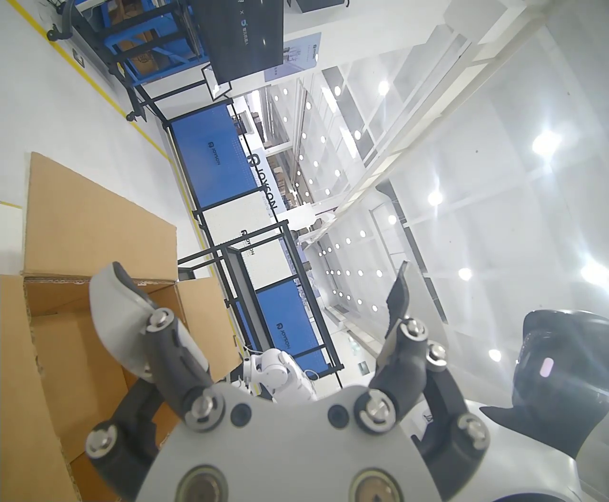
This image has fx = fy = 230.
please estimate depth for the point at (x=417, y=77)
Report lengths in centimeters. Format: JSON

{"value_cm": 428.3}

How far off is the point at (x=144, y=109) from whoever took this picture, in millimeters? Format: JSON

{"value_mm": 2798}

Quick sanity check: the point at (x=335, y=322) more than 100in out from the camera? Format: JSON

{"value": true}

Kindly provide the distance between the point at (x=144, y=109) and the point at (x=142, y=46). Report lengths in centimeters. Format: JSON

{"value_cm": 88.0}

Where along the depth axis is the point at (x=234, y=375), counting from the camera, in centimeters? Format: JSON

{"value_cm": 66.5}

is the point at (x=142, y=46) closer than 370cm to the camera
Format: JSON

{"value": true}

